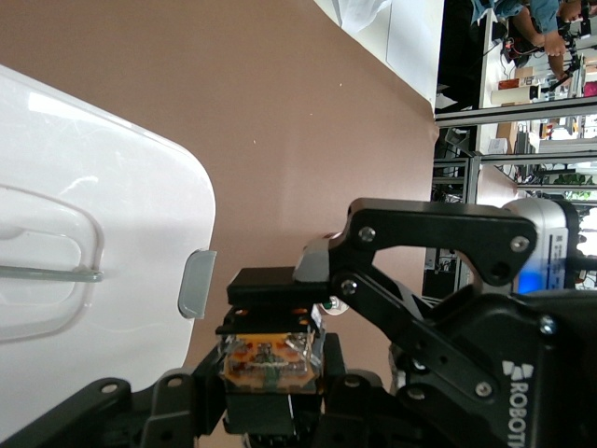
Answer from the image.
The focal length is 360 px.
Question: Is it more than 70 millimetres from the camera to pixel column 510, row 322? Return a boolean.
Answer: True

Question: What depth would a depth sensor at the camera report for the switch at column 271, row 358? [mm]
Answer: Approx. 122 millimetres

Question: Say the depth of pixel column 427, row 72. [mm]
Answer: Approx. 1127 millimetres

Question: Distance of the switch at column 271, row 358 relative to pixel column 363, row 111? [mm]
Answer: Approx. 792 millimetres

